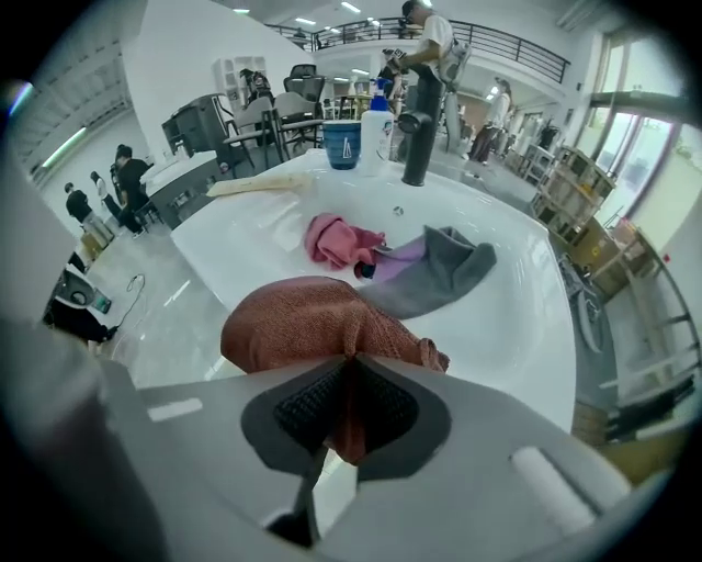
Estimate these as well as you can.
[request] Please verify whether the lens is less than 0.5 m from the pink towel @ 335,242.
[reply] yep
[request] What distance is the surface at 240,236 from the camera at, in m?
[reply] 0.212 m
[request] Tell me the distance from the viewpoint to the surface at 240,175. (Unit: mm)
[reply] 1565 mm
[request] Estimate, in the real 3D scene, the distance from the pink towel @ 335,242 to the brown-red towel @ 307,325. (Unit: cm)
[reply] 18.5 cm
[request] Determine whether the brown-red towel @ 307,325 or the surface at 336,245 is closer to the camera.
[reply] the brown-red towel @ 307,325
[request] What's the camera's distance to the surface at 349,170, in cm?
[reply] 31.7 cm
